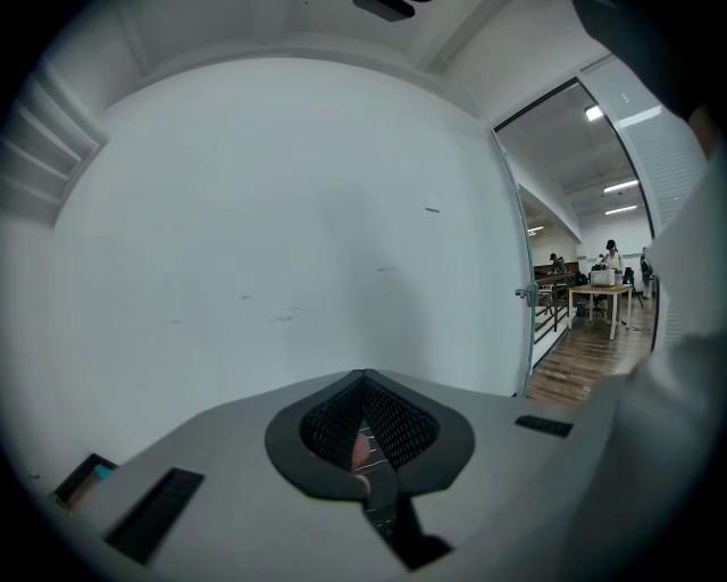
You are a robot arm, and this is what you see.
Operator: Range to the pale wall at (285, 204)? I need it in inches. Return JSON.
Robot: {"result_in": 20.9}
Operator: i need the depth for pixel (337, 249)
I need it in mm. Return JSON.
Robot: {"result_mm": 592}
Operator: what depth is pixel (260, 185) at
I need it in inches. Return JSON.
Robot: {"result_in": 19.6}
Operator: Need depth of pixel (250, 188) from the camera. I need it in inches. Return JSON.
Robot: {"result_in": 19.1}
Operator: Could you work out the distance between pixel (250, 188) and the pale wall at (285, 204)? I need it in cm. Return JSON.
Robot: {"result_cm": 14.5}
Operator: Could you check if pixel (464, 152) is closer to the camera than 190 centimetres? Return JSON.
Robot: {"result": true}
